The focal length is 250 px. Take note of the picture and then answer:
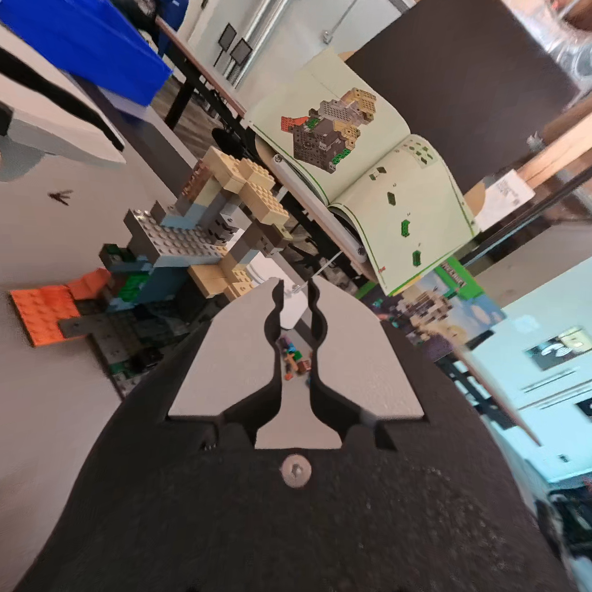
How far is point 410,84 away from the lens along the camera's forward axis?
0.391 metres

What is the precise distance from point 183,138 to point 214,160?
3.307 metres

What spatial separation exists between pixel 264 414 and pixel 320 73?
50.4 centimetres

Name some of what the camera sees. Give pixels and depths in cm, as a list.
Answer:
- loose bricks [296, 359]: 36.6 cm

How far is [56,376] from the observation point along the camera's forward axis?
174mm

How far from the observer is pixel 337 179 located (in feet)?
1.222

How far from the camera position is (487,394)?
1.577 meters

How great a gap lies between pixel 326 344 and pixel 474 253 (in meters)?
1.520

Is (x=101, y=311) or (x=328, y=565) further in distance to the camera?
(x=101, y=311)

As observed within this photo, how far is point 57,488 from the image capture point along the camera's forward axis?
143mm

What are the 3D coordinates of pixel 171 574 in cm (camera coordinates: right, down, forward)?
(-1.9, 4.2, 3.8)

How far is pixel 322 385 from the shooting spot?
71 millimetres

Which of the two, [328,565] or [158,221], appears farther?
[158,221]

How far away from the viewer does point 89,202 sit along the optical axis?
0.962 ft

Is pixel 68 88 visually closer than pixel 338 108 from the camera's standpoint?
Yes

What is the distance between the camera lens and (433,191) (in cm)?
37.0

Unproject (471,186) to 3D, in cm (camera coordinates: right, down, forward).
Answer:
(27.3, -17.1, 38.7)

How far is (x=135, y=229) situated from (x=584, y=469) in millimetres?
6949
